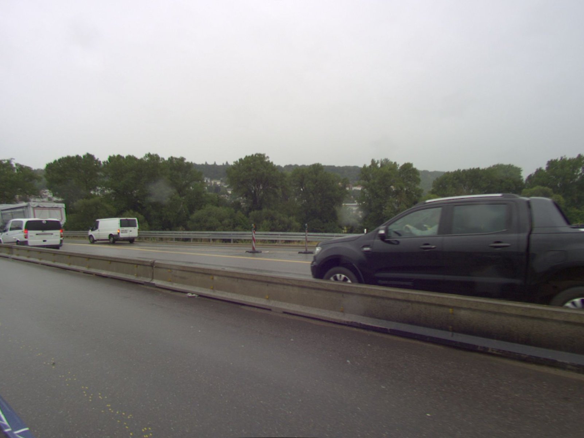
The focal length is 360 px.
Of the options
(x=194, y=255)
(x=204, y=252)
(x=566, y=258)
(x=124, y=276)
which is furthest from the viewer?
(x=204, y=252)

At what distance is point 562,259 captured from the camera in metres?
4.31

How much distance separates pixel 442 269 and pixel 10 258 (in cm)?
1820

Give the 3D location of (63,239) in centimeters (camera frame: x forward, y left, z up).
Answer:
(1871, 1201, -106)

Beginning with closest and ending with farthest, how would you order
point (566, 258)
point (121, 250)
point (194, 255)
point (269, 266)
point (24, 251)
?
point (566, 258) < point (269, 266) < point (24, 251) < point (194, 255) < point (121, 250)

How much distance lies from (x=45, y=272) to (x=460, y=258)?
1256 cm

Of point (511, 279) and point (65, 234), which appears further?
point (65, 234)

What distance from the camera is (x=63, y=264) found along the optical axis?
12.2 meters

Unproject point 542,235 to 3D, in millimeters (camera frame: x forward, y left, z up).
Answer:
(4529, -3039, -194)

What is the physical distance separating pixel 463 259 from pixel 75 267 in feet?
37.4

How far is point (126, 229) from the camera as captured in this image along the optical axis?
28.1 meters

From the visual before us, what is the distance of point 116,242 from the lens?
92.9ft

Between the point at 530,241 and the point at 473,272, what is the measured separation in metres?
0.73

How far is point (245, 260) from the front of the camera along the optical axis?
624 inches

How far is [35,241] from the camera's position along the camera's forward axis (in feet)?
58.2

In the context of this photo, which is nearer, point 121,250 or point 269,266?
point 269,266

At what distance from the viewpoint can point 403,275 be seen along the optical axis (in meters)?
5.97

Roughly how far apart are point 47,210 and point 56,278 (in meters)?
21.4

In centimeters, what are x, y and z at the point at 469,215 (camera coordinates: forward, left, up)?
(496, -237, 5)

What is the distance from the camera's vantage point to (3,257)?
16.6 meters

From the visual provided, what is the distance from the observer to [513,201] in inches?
189

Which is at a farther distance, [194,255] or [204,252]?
[204,252]

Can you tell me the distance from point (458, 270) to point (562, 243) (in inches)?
45.6
